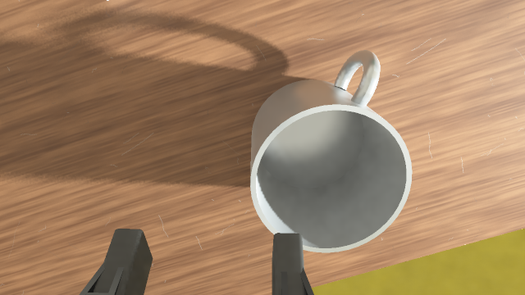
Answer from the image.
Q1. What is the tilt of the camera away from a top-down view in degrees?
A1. 19°.

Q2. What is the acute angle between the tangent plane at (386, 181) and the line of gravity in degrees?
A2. 0°.

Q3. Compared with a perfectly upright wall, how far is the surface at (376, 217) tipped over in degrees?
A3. 0°.

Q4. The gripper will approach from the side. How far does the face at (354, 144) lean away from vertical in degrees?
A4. 90°.

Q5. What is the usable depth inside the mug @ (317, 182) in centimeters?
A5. 8.8 cm.

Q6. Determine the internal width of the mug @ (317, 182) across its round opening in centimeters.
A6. 9.1 cm.

